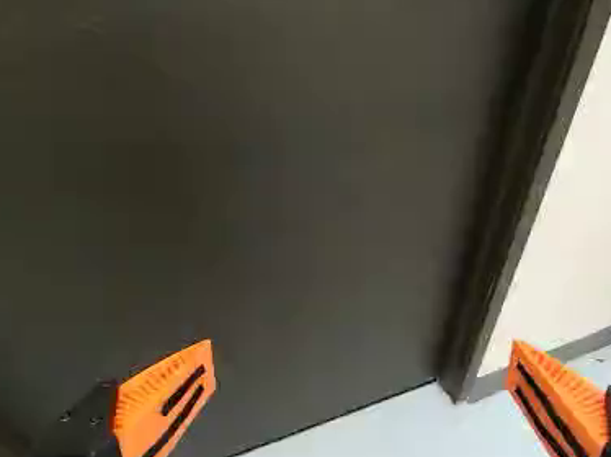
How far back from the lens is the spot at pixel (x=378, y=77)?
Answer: 52.8 cm.
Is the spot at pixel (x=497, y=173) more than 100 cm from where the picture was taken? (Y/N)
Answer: N.
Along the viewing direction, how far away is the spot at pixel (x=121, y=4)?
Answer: 42.6 cm.
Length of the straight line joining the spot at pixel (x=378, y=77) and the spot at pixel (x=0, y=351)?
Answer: 66.1 cm.
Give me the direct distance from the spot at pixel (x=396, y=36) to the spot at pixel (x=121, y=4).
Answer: 30.6 cm.
